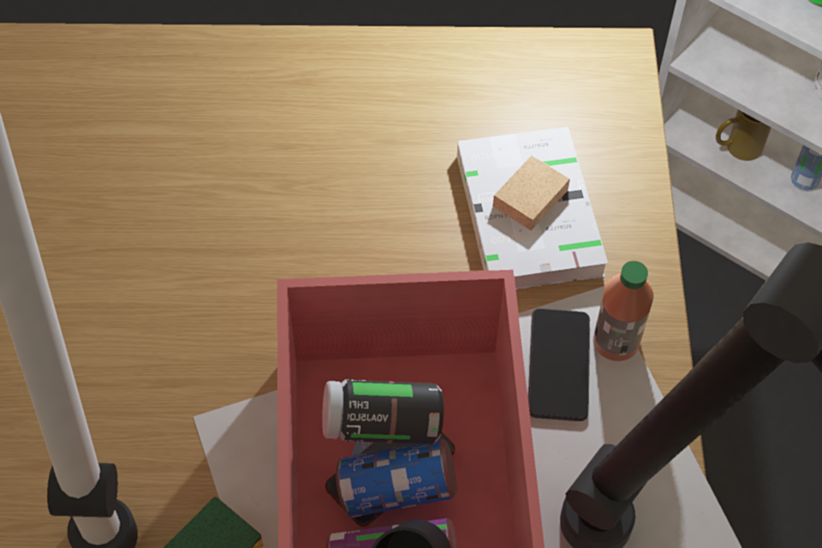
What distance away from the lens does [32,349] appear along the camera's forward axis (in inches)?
48.53

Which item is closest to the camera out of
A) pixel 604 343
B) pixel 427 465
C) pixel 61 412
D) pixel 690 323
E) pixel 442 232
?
pixel 61 412

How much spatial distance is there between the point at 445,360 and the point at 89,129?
0.583m

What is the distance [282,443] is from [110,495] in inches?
7.26

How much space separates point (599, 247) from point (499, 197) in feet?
0.453

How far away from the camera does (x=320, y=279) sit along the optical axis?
1538 mm

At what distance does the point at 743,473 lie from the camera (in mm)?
2543

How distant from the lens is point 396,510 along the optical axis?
1573 mm

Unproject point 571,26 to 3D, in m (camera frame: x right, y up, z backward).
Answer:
(0.356, 0.550, -3.118)

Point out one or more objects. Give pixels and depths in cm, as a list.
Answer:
- box (531,193): 174.4 cm
- book (556,235): 174.0 cm

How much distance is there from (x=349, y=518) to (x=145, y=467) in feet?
0.794

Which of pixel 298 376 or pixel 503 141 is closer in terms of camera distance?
pixel 298 376

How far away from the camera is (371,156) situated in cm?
184.2

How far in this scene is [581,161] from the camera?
6.041ft

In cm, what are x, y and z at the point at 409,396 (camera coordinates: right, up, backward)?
(-0.1, -12.9, -148.3)

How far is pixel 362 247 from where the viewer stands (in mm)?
1766

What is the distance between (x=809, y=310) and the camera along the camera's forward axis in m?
1.012

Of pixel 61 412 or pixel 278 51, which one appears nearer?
pixel 61 412
